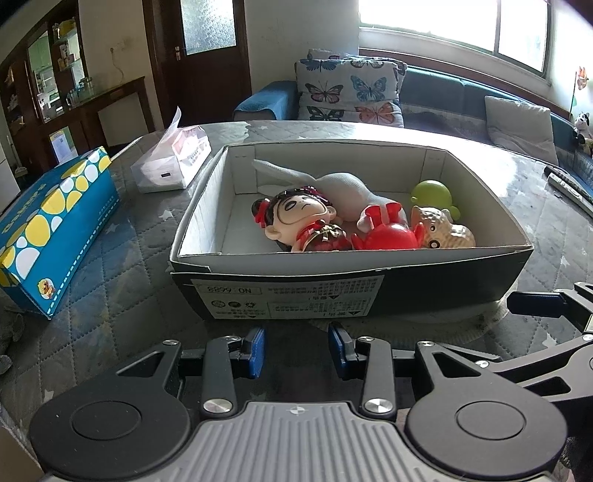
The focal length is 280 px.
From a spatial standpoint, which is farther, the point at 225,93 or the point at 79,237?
the point at 225,93

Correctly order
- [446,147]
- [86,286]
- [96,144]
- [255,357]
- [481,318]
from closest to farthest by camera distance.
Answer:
[255,357] → [481,318] → [86,286] → [446,147] → [96,144]

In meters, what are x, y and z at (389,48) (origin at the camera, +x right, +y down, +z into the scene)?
(0.754, -1.769, 1.704)

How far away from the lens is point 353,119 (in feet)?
4.422

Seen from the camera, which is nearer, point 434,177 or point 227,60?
point 434,177

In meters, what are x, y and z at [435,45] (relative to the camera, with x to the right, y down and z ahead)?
(1.162, -1.830, 1.589)

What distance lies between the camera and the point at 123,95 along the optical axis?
1.554m

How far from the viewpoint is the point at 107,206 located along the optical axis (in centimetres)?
31.7

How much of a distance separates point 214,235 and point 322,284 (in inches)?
5.10

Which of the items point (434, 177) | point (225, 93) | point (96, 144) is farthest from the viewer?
point (96, 144)

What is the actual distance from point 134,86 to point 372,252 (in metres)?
2.490

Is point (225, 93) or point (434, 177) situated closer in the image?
point (434, 177)

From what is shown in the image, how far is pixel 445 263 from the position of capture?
0.515ft

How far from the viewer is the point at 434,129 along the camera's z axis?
1416mm

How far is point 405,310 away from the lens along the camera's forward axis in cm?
20.2

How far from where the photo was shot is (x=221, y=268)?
0.515ft

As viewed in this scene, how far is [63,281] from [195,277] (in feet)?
0.728

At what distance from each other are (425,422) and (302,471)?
0.101ft

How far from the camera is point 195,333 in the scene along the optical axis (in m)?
0.204

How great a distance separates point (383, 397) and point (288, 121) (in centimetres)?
59.1

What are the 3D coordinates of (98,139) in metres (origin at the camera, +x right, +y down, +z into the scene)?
(-2.059, -1.229, 2.051)

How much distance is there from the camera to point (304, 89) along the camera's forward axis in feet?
4.554

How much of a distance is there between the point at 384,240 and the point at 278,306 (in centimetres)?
9.5
